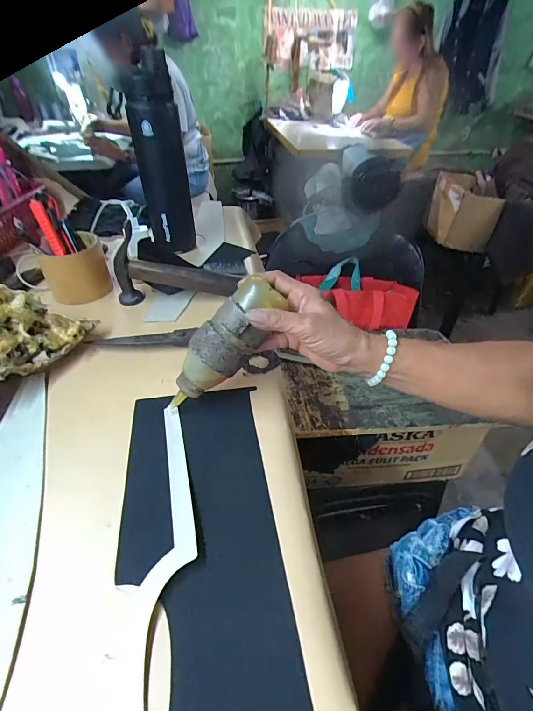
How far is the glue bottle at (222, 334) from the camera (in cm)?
33.4
